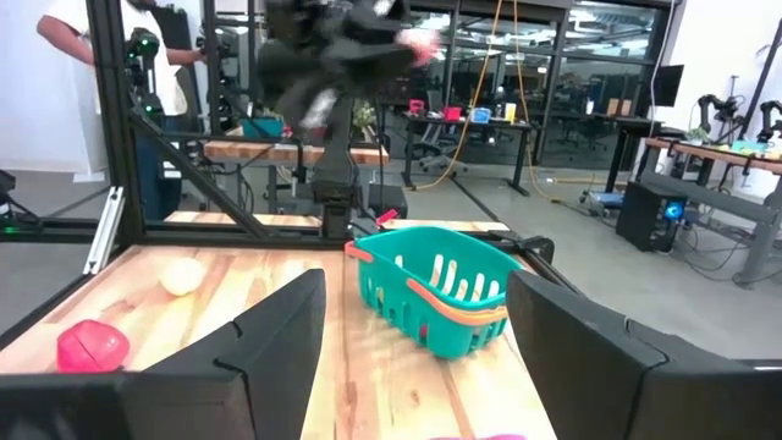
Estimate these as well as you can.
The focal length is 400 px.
Does pointing the jaws straight at the red ball at pixel (x=93, y=346) require an upward or a downward shift in the gripper camera image? Tell me briefly.
=> In the picture, down.
sideways offset the red ball at pixel (x=93, y=346) vs gripper
Use millimetres. Tell me briefly.
=> About 301 mm left.
how far is the red ball at pixel (x=93, y=346) in front of gripper along the direction its pointing
Use millimetres. Tell me briefly.
=> Looks like 216 mm.
